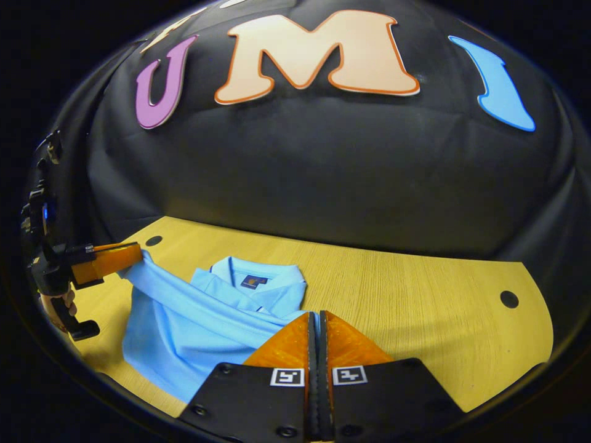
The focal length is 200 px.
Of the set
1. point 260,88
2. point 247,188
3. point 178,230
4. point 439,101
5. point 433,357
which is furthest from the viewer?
point 178,230

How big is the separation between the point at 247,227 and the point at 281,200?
0.429ft

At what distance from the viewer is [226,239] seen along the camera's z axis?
0.464 meters

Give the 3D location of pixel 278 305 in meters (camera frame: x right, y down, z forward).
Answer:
(-0.027, 0.137, 0.262)

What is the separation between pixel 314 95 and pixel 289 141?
103 mm

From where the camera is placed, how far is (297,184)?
0.359 m

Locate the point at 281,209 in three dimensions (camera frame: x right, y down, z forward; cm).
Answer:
(-2.9, -2.8, 40.3)

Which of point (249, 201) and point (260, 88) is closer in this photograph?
point (260, 88)

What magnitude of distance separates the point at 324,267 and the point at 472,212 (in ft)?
1.049

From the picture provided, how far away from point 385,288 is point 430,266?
12.7 cm

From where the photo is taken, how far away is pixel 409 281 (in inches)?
11.43

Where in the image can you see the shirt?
[199, 314]

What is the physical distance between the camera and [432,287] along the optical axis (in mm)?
266

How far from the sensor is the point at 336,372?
2.22 inches

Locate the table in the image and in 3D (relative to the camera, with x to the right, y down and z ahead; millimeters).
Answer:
(415, 288), at (201, 131, 272)

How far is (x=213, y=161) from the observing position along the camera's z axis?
0.381 meters

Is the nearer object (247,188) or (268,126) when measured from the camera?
(268,126)

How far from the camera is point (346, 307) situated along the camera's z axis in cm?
25.8

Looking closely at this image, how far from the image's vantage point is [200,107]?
1.038ft
